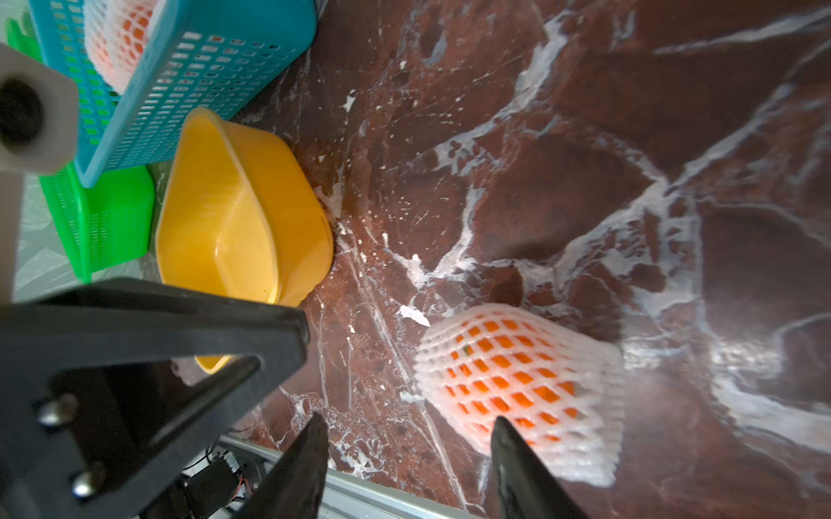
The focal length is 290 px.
Against the blue basket seen at [223, 46], in depth from the camera, the yellow tub seen at [243, 233] is farther.
To be in the horizontal centre of the wrist-camera image, the blue basket seen at [223, 46] would need to be nudged to the right.
Along the image's vertical axis, the yellow tub seen at [243, 233] is displaced from the blue basket seen at [223, 46] in this direction: down.
The sideways direction that takes the gripper toward the yellow tub seen at [243, 233] is left.
